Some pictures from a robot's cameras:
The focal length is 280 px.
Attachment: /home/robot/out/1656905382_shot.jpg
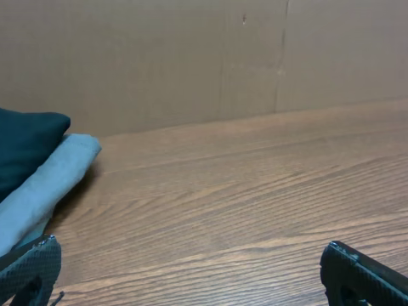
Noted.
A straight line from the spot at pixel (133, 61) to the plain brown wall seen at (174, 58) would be 83 millimetres long.
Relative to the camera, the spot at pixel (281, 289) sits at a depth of 272 millimetres.
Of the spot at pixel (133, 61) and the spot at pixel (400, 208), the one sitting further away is the spot at pixel (133, 61).
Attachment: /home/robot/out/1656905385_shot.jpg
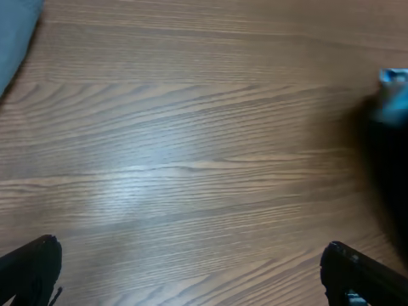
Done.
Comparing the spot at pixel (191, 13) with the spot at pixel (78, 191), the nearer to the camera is the spot at pixel (78, 191).
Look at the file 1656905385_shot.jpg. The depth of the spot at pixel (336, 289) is 88 millimetres.
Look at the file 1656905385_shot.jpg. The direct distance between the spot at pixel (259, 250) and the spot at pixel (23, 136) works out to 366 millimetres.
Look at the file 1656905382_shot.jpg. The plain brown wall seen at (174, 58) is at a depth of 558 millimetres.
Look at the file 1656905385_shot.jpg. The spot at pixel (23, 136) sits 333 millimetres from the camera.
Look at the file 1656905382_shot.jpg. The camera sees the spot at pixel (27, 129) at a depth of 365 millimetres.
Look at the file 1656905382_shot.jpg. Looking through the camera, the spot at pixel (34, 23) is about 460 millimetres away.
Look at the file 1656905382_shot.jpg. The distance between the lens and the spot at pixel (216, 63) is 588 millimetres.
